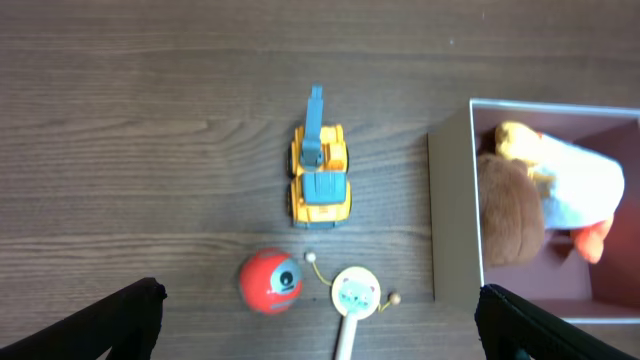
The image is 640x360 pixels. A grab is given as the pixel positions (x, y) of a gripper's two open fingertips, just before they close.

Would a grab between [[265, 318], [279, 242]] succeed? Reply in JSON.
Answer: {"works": true}

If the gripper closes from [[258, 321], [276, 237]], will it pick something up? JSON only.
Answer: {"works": true}

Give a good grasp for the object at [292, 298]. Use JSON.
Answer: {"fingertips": [[233, 264], [309, 294]]}

